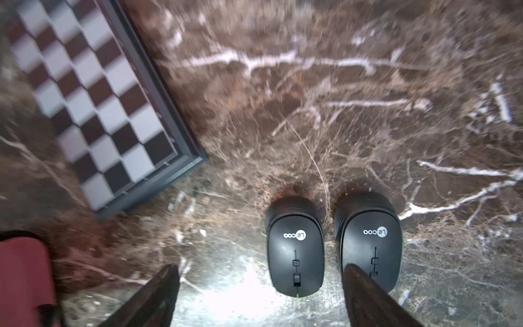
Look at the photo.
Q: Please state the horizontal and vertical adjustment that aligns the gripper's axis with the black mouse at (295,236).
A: 3 cm right and 5 cm down
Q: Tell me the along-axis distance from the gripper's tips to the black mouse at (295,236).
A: 7 cm
